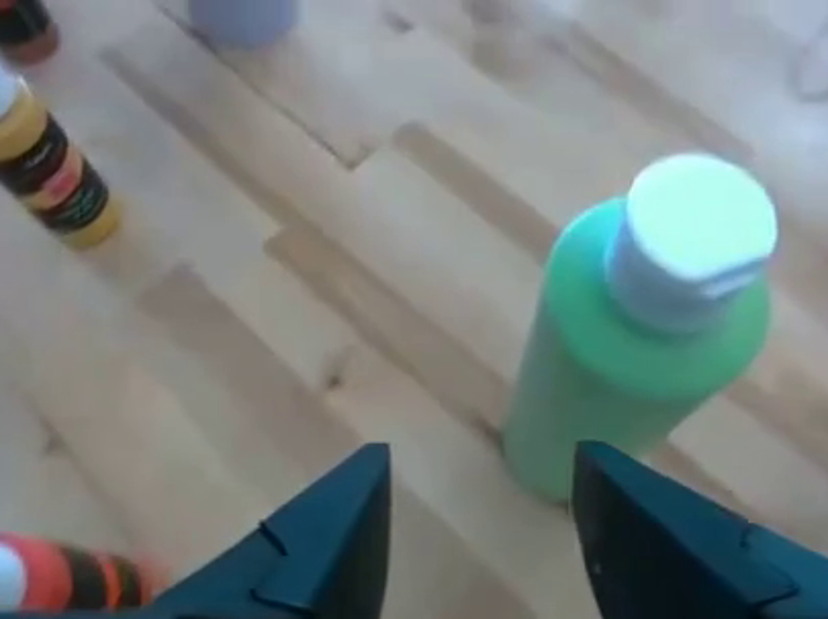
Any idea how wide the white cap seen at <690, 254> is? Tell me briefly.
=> The width of the white cap seen at <690, 254> is 26 millimeters.
